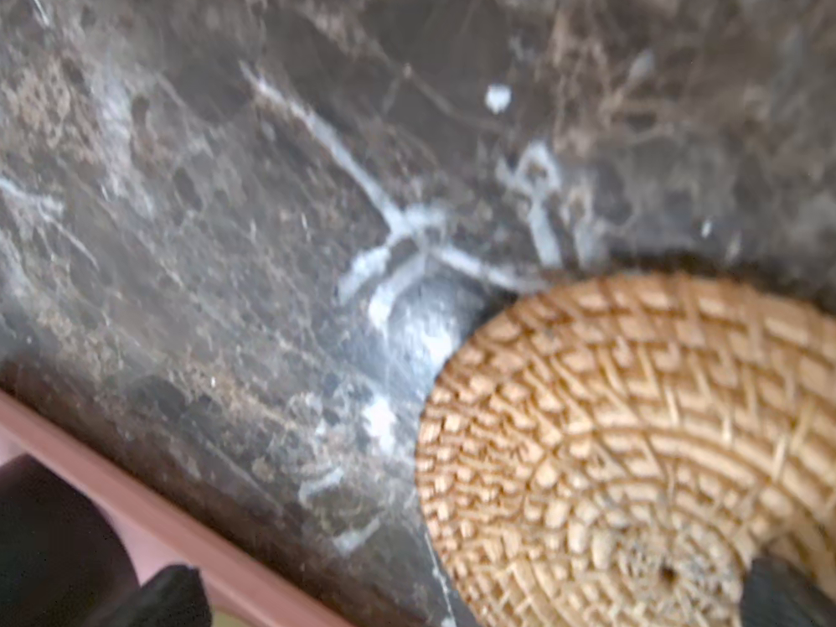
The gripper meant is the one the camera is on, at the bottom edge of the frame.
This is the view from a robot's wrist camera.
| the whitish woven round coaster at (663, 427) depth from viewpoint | 97 mm. |
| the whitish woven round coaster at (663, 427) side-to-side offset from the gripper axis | Right: 32 mm. |
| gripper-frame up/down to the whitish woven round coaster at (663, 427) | Up: 22 mm. |
